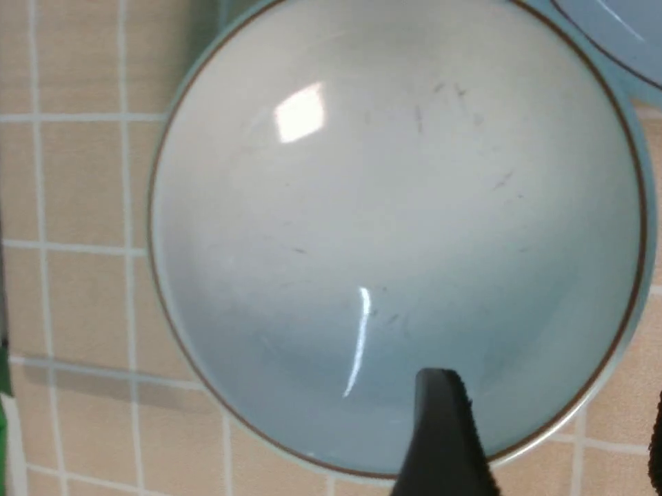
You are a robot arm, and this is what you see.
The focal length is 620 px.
1. Let me know the depth of the spot at [462, 241]. Answer in a sentence.
The spot at [462, 241] sits about 7.3 inches away.
2. Can you estimate how far the spot at [464, 166] is from the pale blue-green bowl at [398, 227]? Answer in a sentence.
They're about 1.1 inches apart.
3. Between the spot at [29, 344] and the pale blue-green bowl at [398, 227], which is nearer the lens? Answer in a sentence.
I'd say the pale blue-green bowl at [398, 227].
4. Can you tell if the spot at [105, 70] is more than 10 inches away from the camera? True or false?
false
5. Give me the direct distance from the spot at [138, 418] to the spot at [105, 70]. Tell me briefly.
Roughly 5.1 inches in a straight line.
